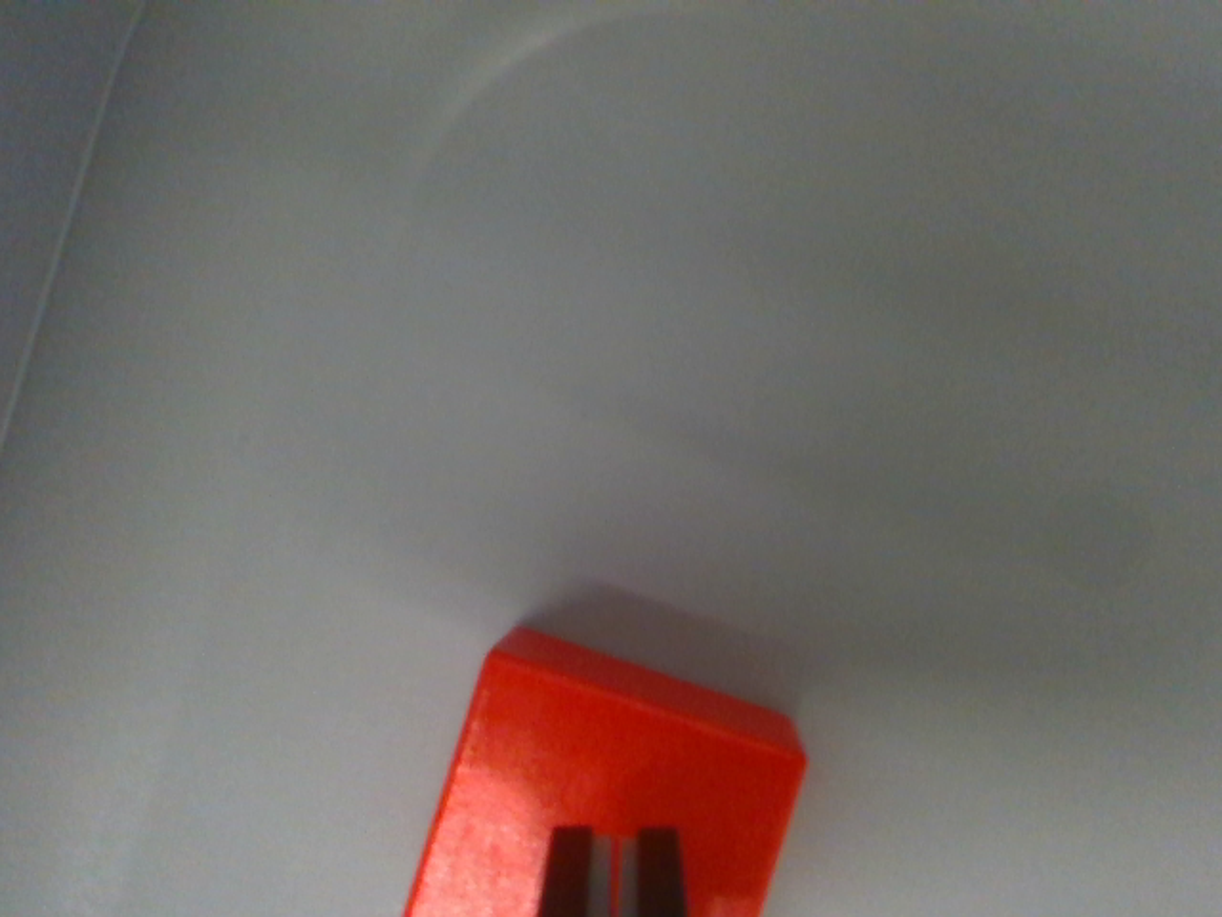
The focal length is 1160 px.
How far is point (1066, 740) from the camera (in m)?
0.170
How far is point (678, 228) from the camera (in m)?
0.171
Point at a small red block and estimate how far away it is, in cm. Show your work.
Location: (579, 736)
Edges: (451, 767), (771, 868)
Apparent size = sqrt((771 - 451)^2 + (868 - 767)^2) = 336 px
True size: about 4.4 cm
Depth = focal length * true size / apparent size = 1160 * 4.4 / 336 = 15.2 cm
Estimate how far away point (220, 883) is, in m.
0.178
